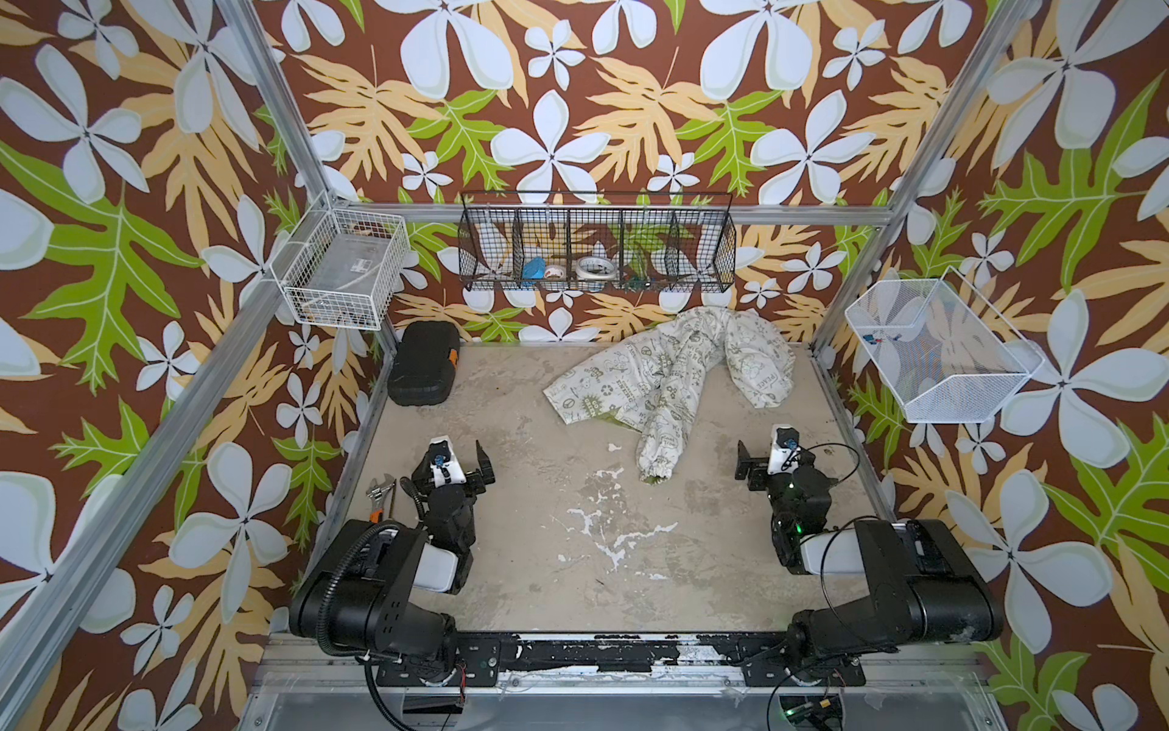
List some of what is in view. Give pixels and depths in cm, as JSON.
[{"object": "black tool case", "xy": [426, 357], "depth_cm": 112.4}]
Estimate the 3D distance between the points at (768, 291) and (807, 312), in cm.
14.0
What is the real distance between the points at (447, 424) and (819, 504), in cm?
79.3
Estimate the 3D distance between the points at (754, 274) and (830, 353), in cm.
34.9
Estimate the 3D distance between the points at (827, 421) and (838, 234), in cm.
43.6
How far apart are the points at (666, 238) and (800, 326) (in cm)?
50.9
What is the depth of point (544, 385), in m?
1.14
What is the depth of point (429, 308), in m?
1.18
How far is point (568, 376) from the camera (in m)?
1.13
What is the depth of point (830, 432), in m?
1.06
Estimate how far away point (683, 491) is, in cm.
96.2
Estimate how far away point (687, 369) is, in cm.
109.4
